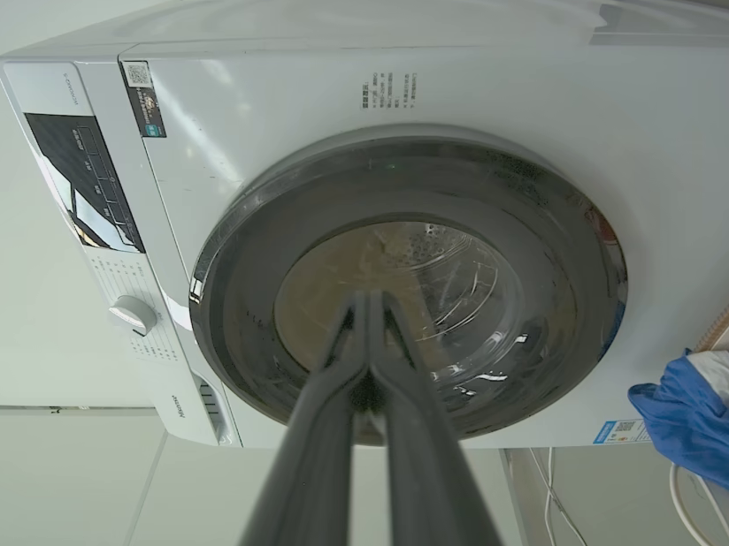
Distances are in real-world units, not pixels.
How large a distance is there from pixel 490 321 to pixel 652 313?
0.651 feet

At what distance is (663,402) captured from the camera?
51.1cm

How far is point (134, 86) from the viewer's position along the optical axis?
37.8 centimetres

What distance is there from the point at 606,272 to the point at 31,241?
1.24 m

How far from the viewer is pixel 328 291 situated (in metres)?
0.55

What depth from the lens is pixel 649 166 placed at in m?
0.42

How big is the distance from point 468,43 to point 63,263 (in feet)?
3.74

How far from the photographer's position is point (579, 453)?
1.08 metres

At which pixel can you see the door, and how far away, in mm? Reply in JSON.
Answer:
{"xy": [472, 275], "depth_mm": 561}

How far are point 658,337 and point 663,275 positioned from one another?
4.33 inches

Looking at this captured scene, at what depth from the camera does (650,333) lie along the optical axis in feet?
1.85

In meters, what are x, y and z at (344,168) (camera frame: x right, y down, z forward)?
(-0.017, -0.088, 0.368)

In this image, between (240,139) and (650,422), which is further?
(650,422)

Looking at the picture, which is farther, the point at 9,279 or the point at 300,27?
the point at 9,279

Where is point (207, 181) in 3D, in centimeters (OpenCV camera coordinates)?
(-15.6, -9.1, 43.1)

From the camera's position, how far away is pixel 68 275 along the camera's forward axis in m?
1.12

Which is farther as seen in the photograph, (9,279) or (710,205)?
(9,279)

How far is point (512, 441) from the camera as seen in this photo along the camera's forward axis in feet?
2.35
